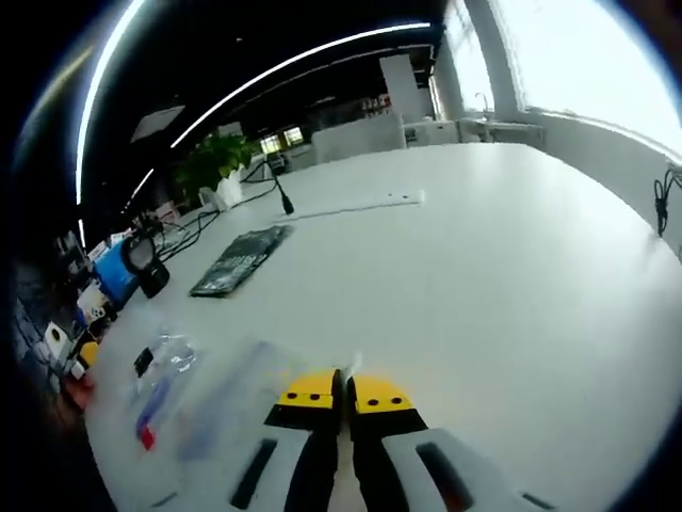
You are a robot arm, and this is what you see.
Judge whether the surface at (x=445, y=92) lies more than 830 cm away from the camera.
nope

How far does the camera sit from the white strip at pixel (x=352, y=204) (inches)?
15 in

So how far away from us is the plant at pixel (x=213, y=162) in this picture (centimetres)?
65 cm

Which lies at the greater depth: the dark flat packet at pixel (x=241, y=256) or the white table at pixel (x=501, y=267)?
the dark flat packet

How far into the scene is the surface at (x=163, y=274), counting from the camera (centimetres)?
36 cm

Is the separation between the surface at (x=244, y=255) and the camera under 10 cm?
nope

